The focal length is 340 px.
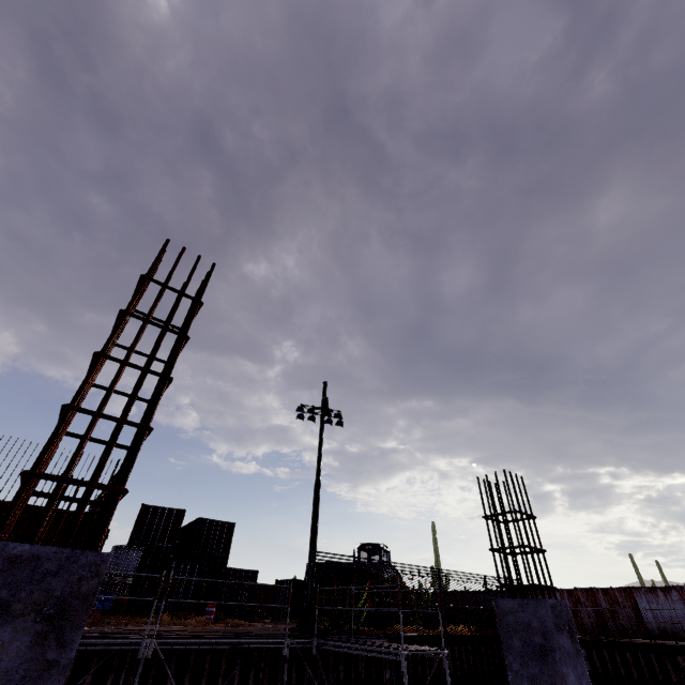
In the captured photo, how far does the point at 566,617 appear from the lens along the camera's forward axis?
401cm

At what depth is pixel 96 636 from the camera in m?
8.28

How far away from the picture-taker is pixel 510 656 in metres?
3.89

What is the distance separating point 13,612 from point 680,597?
2723 centimetres

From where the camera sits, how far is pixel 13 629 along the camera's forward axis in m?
1.54

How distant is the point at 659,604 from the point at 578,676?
22477 mm

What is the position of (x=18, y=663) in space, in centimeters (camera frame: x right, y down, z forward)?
(-142, 141, 150)

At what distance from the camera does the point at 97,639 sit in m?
7.94

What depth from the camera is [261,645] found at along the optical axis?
9789 mm

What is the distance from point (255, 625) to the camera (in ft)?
54.6

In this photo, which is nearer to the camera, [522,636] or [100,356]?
[100,356]

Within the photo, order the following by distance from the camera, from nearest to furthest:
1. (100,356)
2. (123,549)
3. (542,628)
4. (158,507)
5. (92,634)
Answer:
(100,356)
(542,628)
(92,634)
(123,549)
(158,507)

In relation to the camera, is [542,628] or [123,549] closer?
[542,628]

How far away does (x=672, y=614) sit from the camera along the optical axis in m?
17.4

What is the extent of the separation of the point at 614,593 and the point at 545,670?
23.3 metres

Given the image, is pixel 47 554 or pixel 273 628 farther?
pixel 273 628

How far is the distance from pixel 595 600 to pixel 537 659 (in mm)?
23666

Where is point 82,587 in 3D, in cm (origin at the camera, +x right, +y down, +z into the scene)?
(-131, 124, 173)

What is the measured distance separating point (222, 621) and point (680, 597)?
23320 mm

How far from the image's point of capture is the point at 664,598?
17.9 metres

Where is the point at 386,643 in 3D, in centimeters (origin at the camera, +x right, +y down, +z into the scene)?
(124, 839, 954)

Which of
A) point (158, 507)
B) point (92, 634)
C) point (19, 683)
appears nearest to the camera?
point (19, 683)

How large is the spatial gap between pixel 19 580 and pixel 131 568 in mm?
19078
